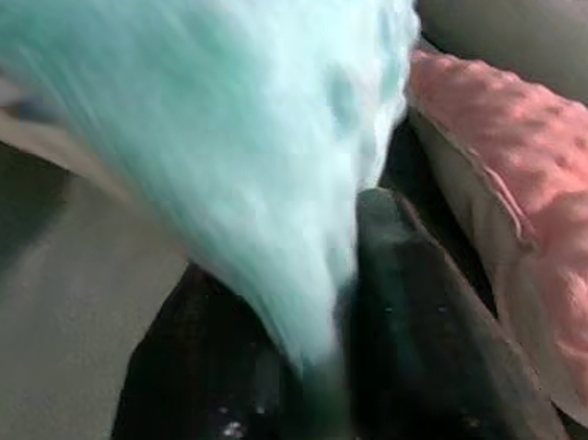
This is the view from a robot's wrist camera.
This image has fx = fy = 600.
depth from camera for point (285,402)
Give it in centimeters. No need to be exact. 7cm or so.
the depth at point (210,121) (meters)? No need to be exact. It's 0.06m away.
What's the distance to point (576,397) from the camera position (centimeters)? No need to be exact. It's roughly 21cm from the lens.
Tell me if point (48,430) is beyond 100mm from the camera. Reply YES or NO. YES
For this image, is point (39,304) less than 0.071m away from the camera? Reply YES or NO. NO
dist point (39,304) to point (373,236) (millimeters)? Straight line: 123mm.
